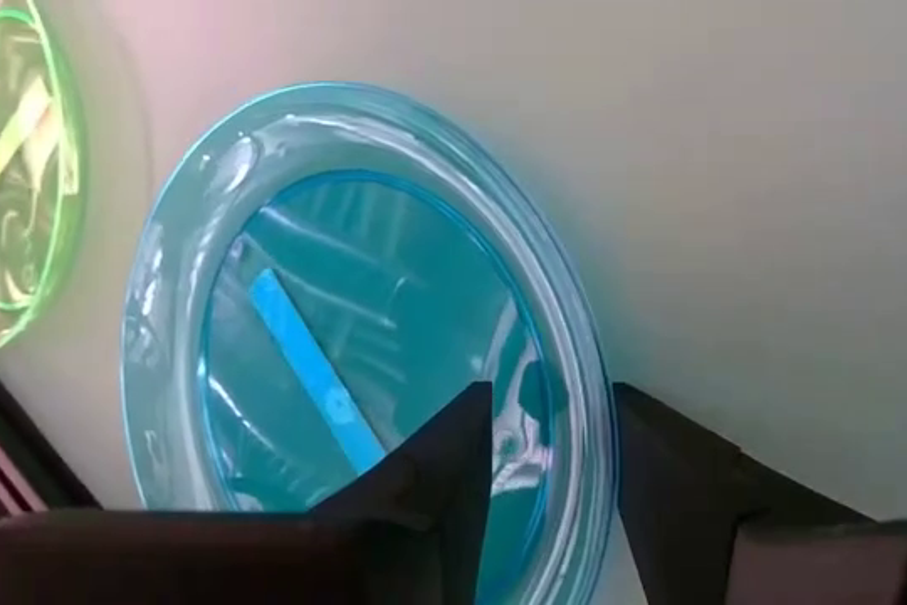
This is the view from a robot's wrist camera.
The distance from the fingertips to the small cyan plate at [358, 336] is 5.4 cm.
